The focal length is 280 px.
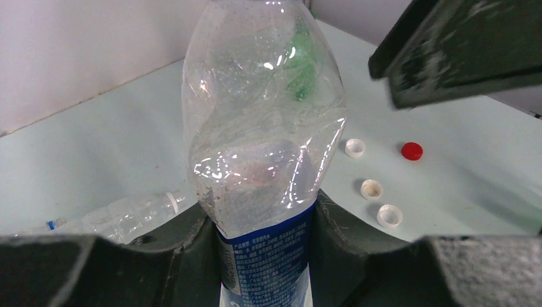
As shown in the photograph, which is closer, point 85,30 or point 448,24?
point 448,24

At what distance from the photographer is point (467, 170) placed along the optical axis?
1.434ft

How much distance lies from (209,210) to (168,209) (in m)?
0.298

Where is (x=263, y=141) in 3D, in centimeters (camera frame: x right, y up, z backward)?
(-0.3, 0.4, -9.5)

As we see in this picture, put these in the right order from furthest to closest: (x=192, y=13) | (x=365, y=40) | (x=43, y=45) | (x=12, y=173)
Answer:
(x=365, y=40), (x=192, y=13), (x=43, y=45), (x=12, y=173)

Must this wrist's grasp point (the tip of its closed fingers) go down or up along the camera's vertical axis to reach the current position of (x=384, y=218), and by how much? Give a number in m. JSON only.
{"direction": "down", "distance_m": 0.071}

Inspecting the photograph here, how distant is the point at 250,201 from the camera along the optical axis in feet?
0.311

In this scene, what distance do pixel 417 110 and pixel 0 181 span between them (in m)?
0.720

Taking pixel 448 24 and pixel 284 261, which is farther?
pixel 284 261

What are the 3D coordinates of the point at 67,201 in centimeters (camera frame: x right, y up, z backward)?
(-30.2, -7.0, -39.9)

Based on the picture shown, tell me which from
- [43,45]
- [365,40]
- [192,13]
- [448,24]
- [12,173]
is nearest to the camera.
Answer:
[448,24]

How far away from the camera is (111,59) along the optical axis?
0.555 metres

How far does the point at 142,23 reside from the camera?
555mm

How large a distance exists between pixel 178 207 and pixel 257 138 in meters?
0.322

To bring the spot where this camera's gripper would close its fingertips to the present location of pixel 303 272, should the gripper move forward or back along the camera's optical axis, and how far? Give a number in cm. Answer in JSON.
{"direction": "back", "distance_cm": 3.4}

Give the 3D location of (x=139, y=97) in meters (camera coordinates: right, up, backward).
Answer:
(-0.273, 0.115, -0.556)

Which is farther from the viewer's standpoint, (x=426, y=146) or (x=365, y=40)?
(x=365, y=40)

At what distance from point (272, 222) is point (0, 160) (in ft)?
1.877

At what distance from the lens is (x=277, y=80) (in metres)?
0.099

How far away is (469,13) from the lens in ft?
0.225

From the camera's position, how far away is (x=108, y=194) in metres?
0.408

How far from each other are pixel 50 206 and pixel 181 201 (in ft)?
0.621

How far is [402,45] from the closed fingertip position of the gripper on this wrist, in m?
0.108

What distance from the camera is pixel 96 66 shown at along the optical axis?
544mm

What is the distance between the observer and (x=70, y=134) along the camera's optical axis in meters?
0.490

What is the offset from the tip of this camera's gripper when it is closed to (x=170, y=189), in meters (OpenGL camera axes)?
(-0.151, -0.036, -0.264)

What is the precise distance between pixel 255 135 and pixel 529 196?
502mm
